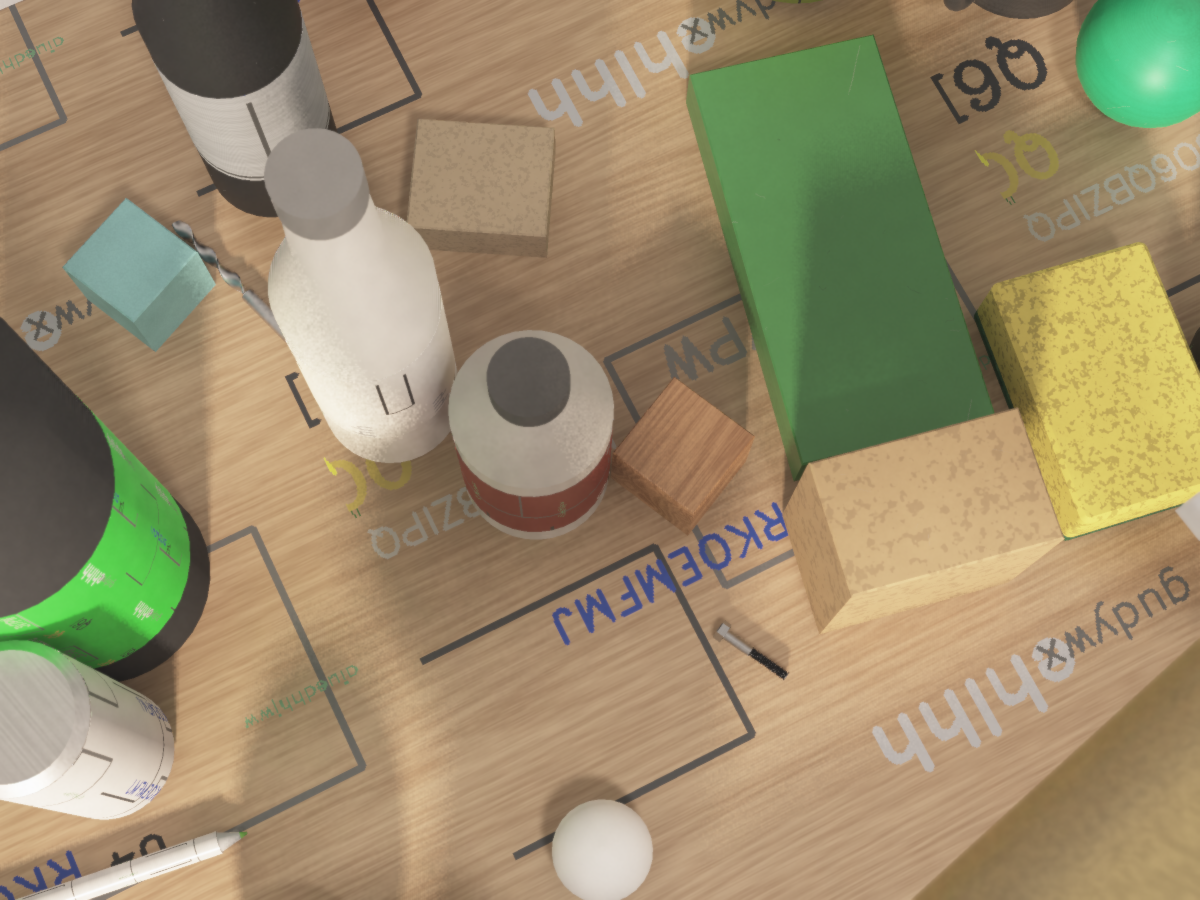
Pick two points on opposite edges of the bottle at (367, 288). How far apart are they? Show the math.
Real size ≈ 5.8 cm
Opposite edges: (282, 331), (431, 257)
Size in pixels = √((431 - 282)² + (331 - 257)²) = 166 px
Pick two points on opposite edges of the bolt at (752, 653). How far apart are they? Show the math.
Real size ≈ 3.5 cm
Opposite edges: (718, 628), (785, 678)
Size in pixels = √((785 - 718)² + (678 - 628)²) = 84 px
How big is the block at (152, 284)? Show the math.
Real size ≈ 5.3 cm
Opposite edges: (94, 232), (187, 315)
Size in pixels = √((187 - 94)² + (315 - 232)²) = 125 px
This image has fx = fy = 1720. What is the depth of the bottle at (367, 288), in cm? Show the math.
Distance = focal length · real size / size in pixels = 1720 · 5.8 / 166 = 60.1 cm
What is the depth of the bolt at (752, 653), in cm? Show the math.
Distance = focal length · real size / size in pixels = 1720 · 3.5 / 84 = 71.7 cm
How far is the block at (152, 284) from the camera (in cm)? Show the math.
Distance = focal length · real size / size in pixels = 1720 · 5.3 / 125 = 72.9 cm
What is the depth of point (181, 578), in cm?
67.3
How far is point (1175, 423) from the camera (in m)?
0.71
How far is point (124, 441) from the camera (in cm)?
73.8
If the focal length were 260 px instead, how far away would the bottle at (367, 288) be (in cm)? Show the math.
Distance = focal length · real size / size in pixels = 260 · 5.8 / 166 = 9.1 cm
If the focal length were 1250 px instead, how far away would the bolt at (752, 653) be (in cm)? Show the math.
Distance = focal length · real size / size in pixels = 1250 · 3.5 / 84 = 52.1 cm
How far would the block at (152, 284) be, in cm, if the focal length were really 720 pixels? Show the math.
Distance = focal length · real size / size in pixels = 720 · 5.3 / 125 = 30.5 cm
